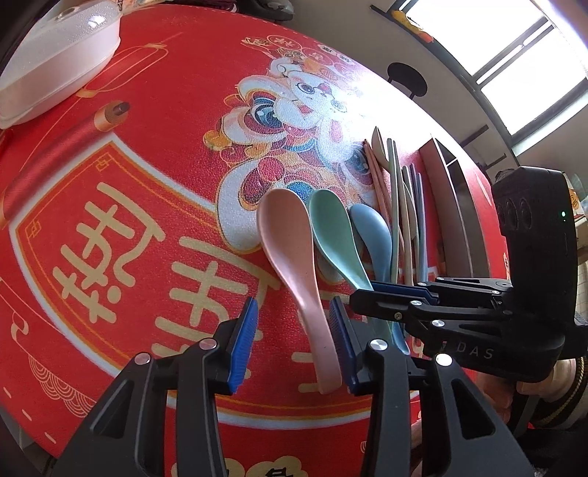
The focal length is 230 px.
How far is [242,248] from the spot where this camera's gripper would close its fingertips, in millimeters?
52

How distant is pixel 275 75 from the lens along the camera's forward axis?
0.25 metres

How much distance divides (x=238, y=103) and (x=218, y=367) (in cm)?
23.5

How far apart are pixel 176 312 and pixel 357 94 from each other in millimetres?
408

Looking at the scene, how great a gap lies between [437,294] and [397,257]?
5.8cm

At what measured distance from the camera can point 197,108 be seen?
0.585 ft

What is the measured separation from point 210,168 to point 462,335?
197 millimetres

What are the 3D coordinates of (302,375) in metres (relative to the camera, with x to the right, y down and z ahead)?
(0.007, 0.091, 0.138)

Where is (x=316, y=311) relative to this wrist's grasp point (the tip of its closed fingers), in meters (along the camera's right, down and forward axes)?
(0.015, 0.007, 0.006)

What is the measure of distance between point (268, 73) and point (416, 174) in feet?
0.83

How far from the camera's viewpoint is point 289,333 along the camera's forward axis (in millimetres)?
145

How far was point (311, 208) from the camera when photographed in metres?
0.16

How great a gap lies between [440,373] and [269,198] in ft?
0.45

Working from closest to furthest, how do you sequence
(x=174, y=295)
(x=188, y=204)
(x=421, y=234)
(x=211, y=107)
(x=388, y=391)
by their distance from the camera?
(x=388, y=391)
(x=174, y=295)
(x=188, y=204)
(x=211, y=107)
(x=421, y=234)

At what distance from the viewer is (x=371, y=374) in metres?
0.07

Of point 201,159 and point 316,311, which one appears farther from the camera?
point 201,159

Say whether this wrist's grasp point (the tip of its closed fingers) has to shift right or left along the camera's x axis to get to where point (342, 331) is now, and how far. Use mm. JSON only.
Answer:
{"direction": "right", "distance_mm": 22}

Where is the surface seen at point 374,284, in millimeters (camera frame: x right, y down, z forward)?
(60, 29, 156)

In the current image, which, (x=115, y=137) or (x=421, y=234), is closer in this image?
(x=115, y=137)

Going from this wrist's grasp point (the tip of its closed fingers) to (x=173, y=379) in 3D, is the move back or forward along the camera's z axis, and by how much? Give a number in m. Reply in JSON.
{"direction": "back", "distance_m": 0.071}

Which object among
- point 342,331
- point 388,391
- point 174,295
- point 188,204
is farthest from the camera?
point 188,204

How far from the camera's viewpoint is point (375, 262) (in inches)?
7.37

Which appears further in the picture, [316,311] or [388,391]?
[316,311]

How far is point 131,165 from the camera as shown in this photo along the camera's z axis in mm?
136

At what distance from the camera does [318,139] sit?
22.6 cm

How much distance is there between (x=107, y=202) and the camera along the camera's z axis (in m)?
0.12

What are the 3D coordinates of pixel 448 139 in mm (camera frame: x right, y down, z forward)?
(460, -309, 496)
